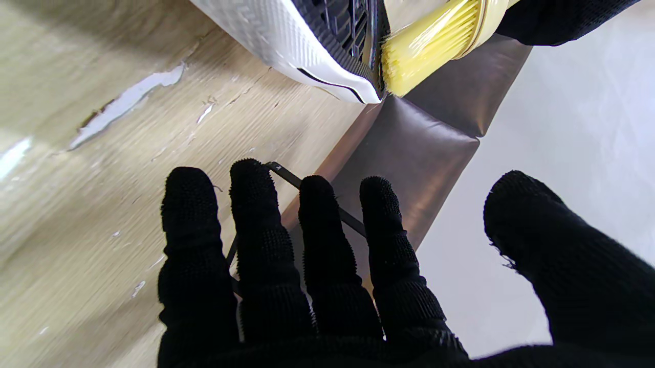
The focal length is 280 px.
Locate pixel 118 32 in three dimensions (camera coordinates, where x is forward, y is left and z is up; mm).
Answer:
(100, 78, 54)

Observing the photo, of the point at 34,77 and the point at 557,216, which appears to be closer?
the point at 557,216

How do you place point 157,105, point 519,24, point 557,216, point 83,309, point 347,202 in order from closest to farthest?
point 557,216 → point 157,105 → point 83,309 → point 519,24 → point 347,202

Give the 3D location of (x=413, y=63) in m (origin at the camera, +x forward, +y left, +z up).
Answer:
(0.179, -0.051, 0.076)

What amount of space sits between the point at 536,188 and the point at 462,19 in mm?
147

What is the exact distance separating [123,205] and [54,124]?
0.213ft

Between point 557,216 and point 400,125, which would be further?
point 400,125

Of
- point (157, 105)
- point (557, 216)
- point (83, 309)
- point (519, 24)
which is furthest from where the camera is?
point (519, 24)

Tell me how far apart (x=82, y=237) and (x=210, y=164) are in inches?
3.30

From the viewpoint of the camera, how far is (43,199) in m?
0.111

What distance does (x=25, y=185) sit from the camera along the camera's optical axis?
0.336ft

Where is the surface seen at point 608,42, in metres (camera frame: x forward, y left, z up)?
(0.552, -0.553, 0.281)

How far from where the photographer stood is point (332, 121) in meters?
0.408

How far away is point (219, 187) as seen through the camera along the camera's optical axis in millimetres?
236

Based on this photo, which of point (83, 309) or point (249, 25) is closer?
point (249, 25)

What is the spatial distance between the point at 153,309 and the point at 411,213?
0.375 m

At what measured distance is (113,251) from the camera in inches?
6.58

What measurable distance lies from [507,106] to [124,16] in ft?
1.948

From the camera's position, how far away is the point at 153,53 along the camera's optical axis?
116 millimetres

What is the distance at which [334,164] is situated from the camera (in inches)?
19.61

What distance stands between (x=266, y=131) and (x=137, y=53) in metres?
0.140

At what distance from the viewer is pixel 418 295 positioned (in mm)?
98

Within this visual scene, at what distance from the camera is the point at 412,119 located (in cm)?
52.2
